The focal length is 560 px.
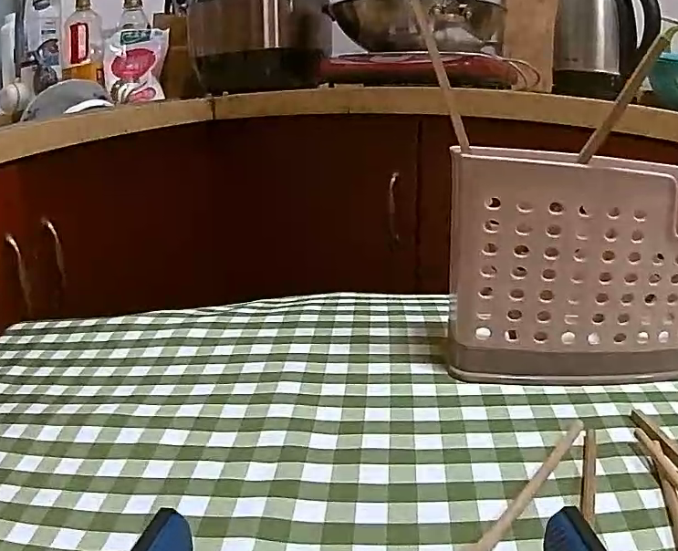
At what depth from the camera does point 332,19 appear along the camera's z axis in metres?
1.024

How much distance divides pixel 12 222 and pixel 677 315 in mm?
679

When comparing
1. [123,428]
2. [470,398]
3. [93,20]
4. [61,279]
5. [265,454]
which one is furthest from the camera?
[93,20]

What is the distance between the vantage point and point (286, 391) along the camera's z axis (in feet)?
1.155

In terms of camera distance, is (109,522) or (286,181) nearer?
(109,522)

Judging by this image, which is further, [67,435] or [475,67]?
[475,67]

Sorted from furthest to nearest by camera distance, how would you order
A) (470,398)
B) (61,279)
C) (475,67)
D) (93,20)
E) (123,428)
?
(93,20) > (475,67) > (61,279) > (470,398) > (123,428)

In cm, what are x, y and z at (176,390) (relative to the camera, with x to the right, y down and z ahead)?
(-11.0, 7.5, 36.3)

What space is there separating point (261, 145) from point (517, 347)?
64.8 centimetres

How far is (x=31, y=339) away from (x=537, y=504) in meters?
0.435

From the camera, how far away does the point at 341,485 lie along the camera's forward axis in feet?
0.867

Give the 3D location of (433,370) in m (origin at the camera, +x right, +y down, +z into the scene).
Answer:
(0.064, 0.064, 0.374)

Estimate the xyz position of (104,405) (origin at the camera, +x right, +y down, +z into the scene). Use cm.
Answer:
(-15.6, 8.1, 34.2)

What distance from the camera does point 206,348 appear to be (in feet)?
1.381

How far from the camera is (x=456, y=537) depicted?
0.740 feet

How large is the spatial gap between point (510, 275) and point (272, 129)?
0.622 m

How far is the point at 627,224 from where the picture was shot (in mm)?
314

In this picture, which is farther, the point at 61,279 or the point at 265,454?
the point at 61,279

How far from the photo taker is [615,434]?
0.292 metres

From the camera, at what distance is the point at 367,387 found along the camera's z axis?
1.169 ft

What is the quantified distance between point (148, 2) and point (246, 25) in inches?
15.56

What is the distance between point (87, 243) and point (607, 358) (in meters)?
0.645

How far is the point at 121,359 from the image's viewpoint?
1.341 feet
